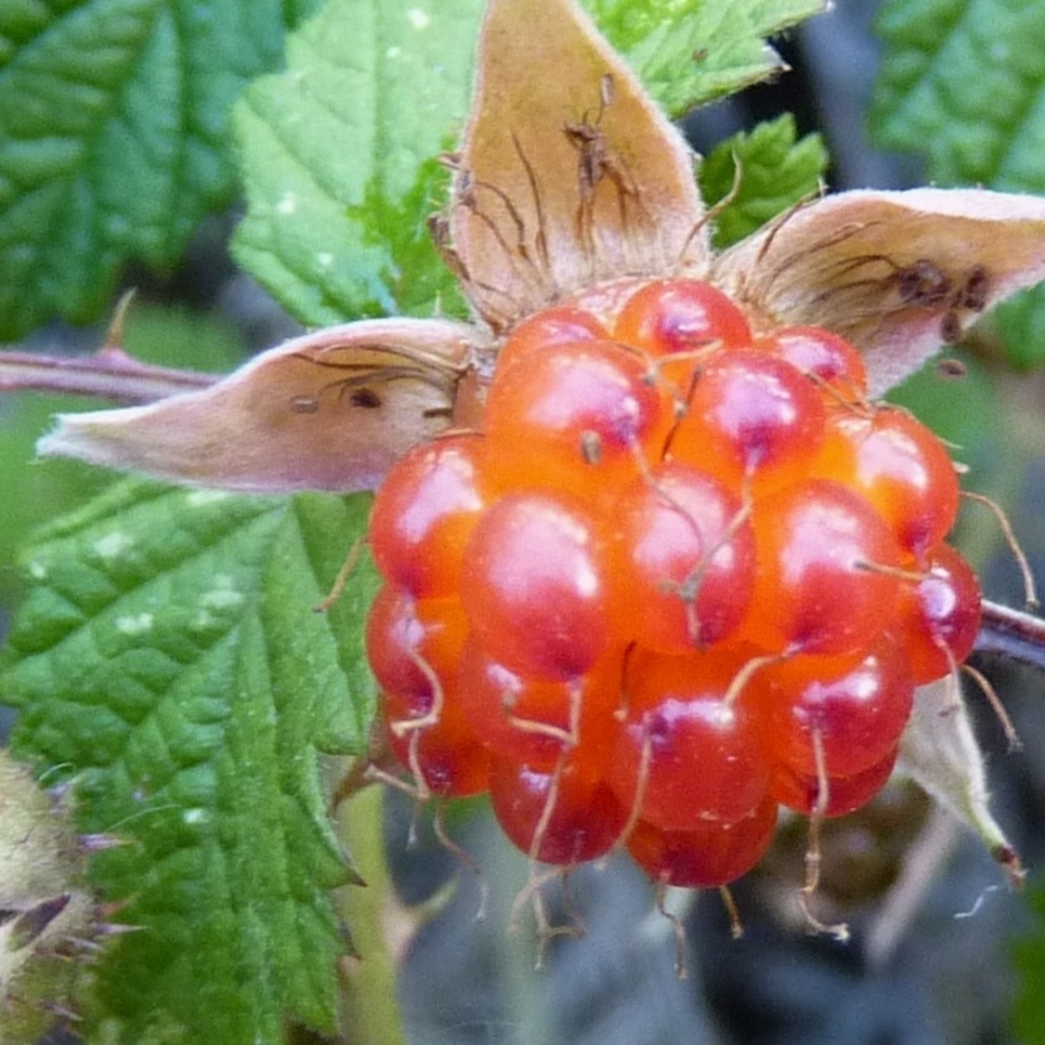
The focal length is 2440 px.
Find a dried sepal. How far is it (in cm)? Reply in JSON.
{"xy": [912, 265], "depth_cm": 5.8}
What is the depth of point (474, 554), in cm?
5.1
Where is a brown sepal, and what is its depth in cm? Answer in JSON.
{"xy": [562, 146], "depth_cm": 5.9}
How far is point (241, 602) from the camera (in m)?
0.067
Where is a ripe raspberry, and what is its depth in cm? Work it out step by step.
Pixel: (666, 584)
Endpoints: (399, 755), (917, 424)
Span in pixels = sqrt((917 - 399)**2 + (755 - 424)**2) = 615 px
Real span ~ 1.3 cm
Depth = focal length * real span / span in pixels = 2440 * 1.3 / 615 = 5.2 cm
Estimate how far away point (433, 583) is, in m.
0.052
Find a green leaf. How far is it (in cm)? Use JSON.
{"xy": [761, 175], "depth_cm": 6.8}
